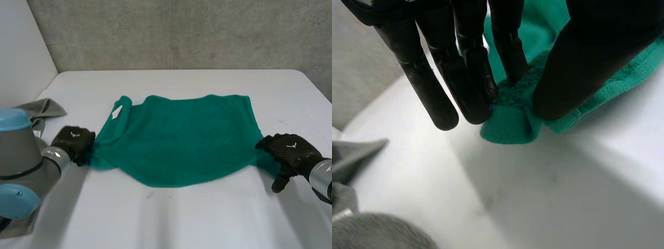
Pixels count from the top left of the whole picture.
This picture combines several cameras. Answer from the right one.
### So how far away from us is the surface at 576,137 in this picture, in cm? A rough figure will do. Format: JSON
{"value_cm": 15}

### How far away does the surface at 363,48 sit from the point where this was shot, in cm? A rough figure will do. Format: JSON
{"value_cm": 54}

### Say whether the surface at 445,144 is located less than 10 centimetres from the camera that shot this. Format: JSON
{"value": false}

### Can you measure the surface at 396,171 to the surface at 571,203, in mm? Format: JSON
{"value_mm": 211}

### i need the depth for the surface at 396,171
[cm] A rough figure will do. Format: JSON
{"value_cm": 25}

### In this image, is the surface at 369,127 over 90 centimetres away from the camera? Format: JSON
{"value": false}

